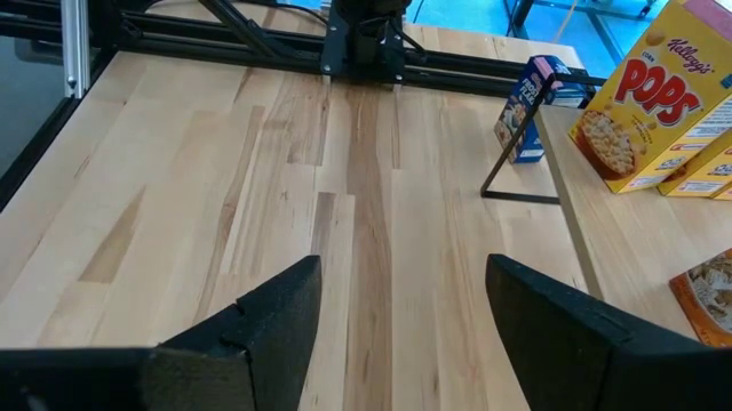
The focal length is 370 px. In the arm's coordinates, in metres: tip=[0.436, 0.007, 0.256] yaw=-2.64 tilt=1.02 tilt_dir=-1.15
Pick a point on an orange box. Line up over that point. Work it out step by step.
Orange box: at (702, 285)
Spot straight below the gripper: below the picture
Offset right in the picture ≈ 0.212 m
Offset up in the picture ≈ 0.049 m
Picture right, in the arm's axes = (cos(yaw), sin(yaw)) = (cos(-2.64), sin(-2.64)) = (-0.877, -0.481)
Picture up, in the arm's axes = (-sin(yaw), cos(yaw)) = (0.481, -0.877)
Move = offset right × picture right + offset up × picture up = 0.212 × (-0.877, -0.481) + 0.049 × (0.481, -0.877) = (-0.162, -0.145) m
Goal = tip + move = (0.436, 0.007) + (-0.162, -0.145) = (0.274, -0.138) m
Distance to move = √((-0.162)² + (-0.145)²) = 0.217 m
Lined up before moving (within 0.02 m)? 0.217 ≥ 0.02, so no
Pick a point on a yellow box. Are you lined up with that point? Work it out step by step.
Yellow box: at (702, 176)
Spot straight below the gripper: below the picture
Offset right in the picture ≈ 0.256 m
Offset up in the picture ≈ 0.138 m
Picture right, in the arm's axes = (cos(yaw), sin(yaw)) = (cos(-2.64), sin(-2.64)) = (-0.877, -0.481)
Picture up, in the arm's axes = (-sin(yaw), cos(yaw)) = (0.481, -0.877)
Move = offset right × picture right + offset up × picture up = 0.256 × (-0.877, -0.481) + 0.138 × (0.481, -0.877) = (-0.158, -0.244) m
Goal = tip + move = (0.436, 0.007) + (-0.158, -0.244) = (0.278, -0.237) m
Distance to move = √((-0.158)² + (-0.244)²) = 0.291 m
Lined up (within 0.02 m)? 0.291 ≥ 0.02, so no
